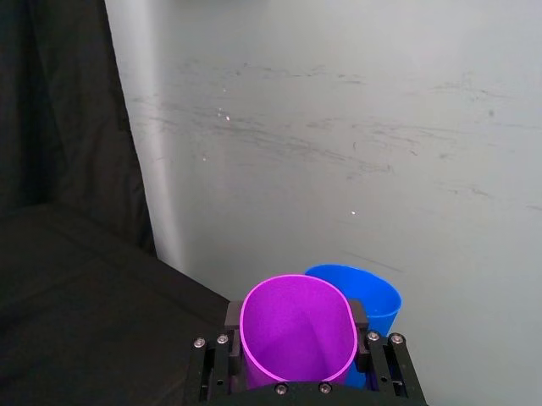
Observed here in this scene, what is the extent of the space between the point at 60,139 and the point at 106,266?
404mm

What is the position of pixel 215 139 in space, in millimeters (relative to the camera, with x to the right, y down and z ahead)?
(-130, -153, 793)

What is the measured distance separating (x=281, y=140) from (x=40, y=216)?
527 millimetres

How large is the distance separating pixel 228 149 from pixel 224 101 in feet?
0.351

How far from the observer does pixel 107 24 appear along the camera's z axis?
2.407 feet

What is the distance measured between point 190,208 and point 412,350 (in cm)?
64.7

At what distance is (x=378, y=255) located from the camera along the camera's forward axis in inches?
25.01

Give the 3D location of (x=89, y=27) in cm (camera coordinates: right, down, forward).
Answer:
(-39.4, -38.4, 71.9)

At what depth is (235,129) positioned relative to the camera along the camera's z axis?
0.746m

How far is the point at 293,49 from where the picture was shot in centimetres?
60.1

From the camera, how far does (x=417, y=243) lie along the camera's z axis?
581 mm

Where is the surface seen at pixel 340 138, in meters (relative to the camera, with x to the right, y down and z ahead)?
(0.127, -0.118, 0.603)

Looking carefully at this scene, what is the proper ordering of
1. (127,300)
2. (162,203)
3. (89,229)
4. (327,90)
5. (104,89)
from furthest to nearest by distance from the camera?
(162,203) > (104,89) > (89,229) > (327,90) > (127,300)

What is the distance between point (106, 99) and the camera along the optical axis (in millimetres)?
788

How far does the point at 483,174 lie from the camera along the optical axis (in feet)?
1.592

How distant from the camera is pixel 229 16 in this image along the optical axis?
2.159ft

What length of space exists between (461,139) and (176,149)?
0.671 m

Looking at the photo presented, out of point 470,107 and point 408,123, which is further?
point 408,123

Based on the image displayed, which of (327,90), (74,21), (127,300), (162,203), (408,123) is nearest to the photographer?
(127,300)

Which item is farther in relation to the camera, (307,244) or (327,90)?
(307,244)

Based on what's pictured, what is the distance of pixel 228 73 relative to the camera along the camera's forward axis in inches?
27.80

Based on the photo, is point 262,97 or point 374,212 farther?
point 262,97

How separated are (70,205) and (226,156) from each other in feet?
1.337
